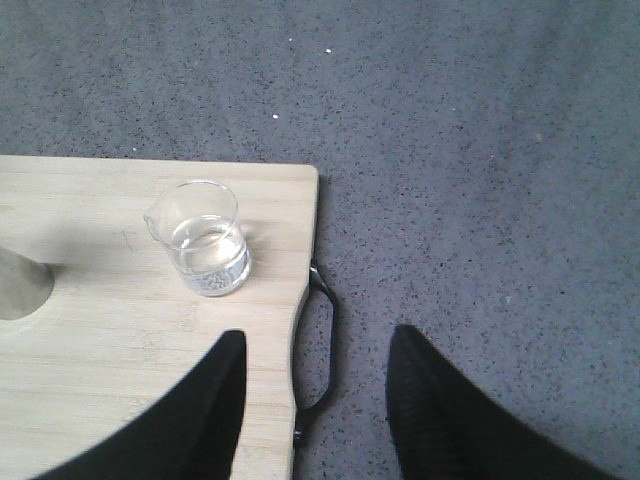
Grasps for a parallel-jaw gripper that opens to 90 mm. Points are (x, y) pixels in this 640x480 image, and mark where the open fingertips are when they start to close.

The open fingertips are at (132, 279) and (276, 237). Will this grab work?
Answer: Yes

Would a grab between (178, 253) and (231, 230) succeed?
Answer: No

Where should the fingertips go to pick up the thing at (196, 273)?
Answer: [[145, 266], [261, 218]]

